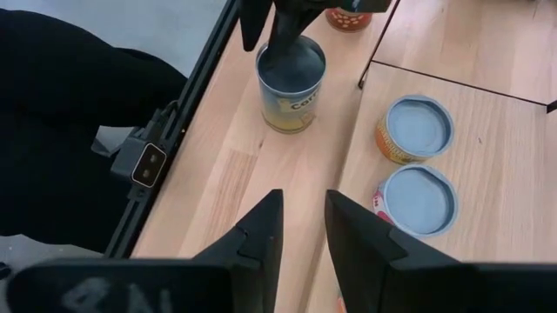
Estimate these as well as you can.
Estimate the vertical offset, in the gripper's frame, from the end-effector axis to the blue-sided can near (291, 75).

up by 3.4cm

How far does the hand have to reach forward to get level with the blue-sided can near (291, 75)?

17.8cm

